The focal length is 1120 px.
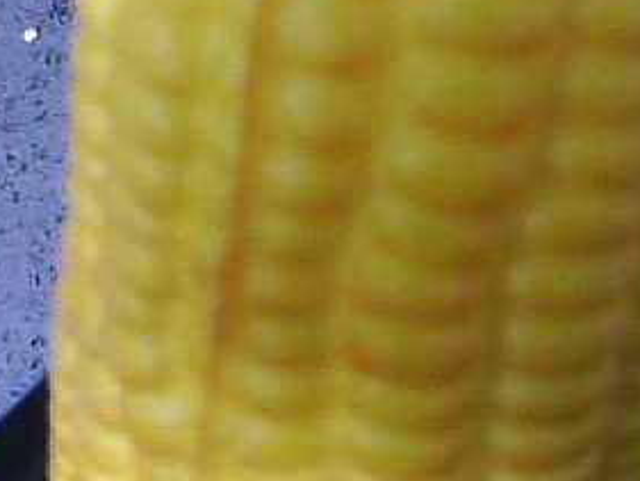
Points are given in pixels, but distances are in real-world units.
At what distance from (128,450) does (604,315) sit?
3.4 centimetres

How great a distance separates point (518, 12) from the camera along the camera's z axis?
6.2cm

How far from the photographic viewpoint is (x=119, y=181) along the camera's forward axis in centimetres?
7.2

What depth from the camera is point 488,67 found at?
0.207 feet

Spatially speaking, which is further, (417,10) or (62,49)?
(62,49)

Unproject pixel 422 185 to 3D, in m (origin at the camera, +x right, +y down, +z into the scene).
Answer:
(0.006, -0.003, 0.066)

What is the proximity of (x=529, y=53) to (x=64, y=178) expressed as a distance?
19.4cm

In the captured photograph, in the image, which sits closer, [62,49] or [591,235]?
[591,235]

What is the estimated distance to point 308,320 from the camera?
7.1cm

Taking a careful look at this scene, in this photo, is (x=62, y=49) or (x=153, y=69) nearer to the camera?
(x=153, y=69)

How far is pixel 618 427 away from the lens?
0.259 ft

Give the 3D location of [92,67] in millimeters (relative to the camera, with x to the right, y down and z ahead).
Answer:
(-14, -11, 71)

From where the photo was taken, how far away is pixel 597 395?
7.6cm

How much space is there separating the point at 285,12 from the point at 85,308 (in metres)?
0.03

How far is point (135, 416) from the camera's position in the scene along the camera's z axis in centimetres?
7.8

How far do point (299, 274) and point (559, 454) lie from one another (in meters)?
0.02

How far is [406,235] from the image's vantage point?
6.8 cm

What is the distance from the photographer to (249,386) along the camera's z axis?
74 millimetres

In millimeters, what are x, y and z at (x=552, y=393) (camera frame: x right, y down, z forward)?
(15, 10, 75)
